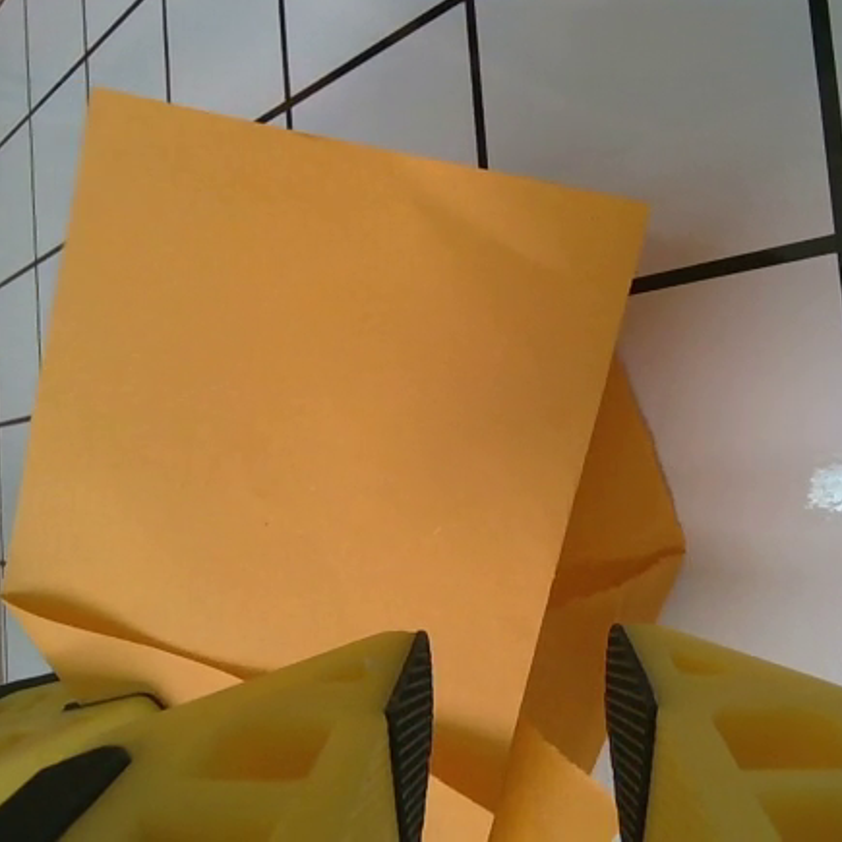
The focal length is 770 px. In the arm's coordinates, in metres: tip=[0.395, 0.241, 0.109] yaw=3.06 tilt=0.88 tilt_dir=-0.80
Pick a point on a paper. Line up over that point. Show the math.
Paper: at (320, 397)
Spot straight below the gripper: (818, 562)
Offset right in the picture ≈ -0.054 m
Offset up in the picture ≈ 0.036 m
Picture right, in the arm's axes = (cos(yaw), sin(yaw)) = (cos(3.06), sin(3.06)) = (-0.997, 0.082)
Picture up, in the arm's axes = (-sin(yaw), cos(yaw)) = (-0.082, -0.997)
Move = offset right × picture right + offset up × picture up = -0.054 × (-0.997, 0.082) + 0.036 × (-0.082, -0.997) = (0.051, -0.040) m
Goal = tip + move = (0.395, 0.241) + (0.051, -0.040) = (0.446, 0.201) m
Length of the move = √(0.051² + (-0.040)²) = 0.065 m
Lined up to begin with (within 0.02 m)? 0.065 ≥ 0.02, so no
